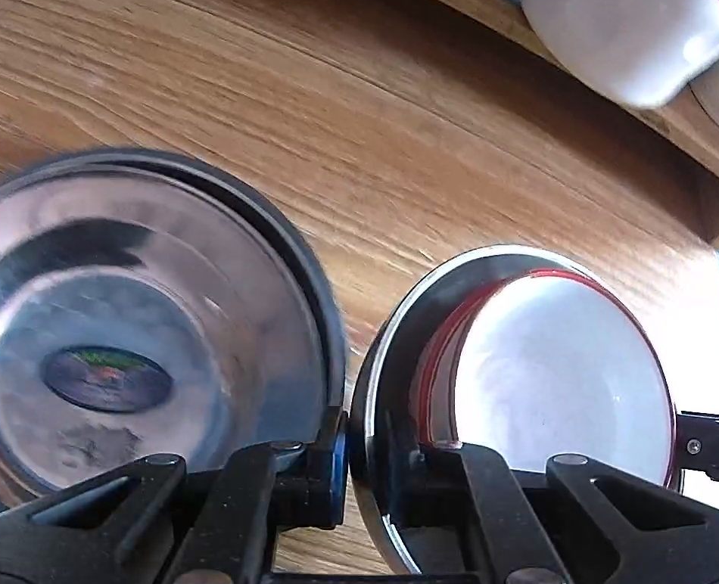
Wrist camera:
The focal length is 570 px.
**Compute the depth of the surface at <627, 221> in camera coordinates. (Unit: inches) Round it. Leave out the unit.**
13

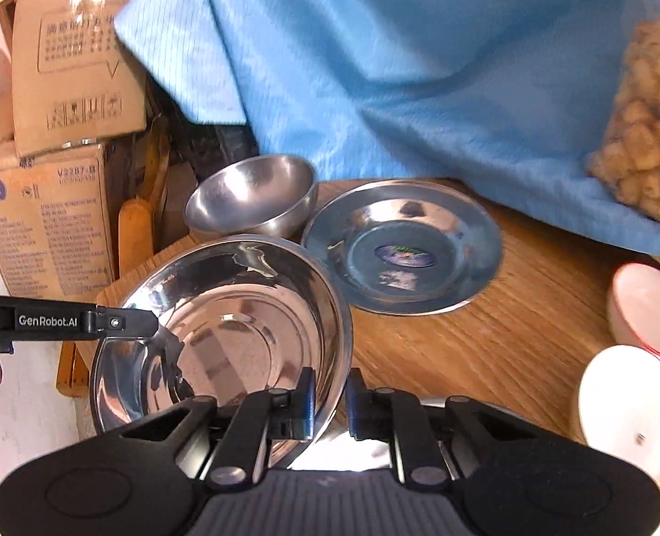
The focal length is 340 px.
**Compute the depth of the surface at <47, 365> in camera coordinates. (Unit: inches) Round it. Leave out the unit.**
38

